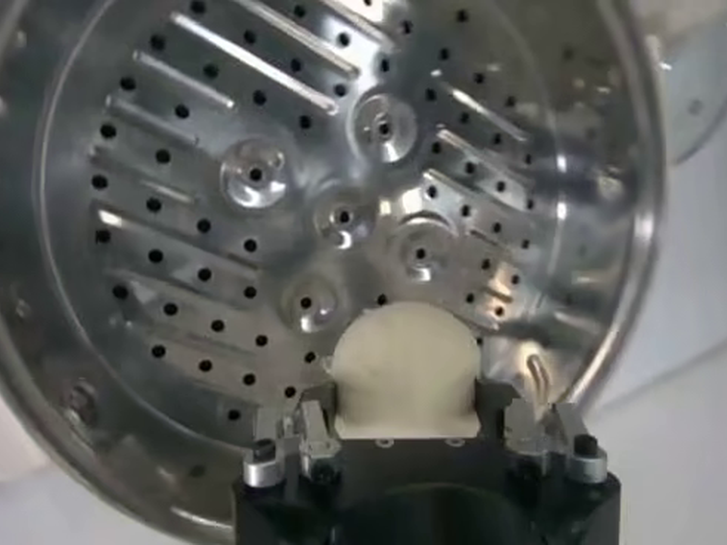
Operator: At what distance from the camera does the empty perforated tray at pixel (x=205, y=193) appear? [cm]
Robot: 23.8 centimeters
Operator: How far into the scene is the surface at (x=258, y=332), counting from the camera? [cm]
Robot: 25.7 centimeters
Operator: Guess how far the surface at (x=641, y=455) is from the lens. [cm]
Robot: 48.5 centimeters
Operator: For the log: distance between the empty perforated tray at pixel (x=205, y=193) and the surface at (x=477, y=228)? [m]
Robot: 0.152 meters
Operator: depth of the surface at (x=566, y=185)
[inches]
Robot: 11.3 inches
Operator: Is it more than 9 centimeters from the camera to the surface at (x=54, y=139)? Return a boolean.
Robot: true
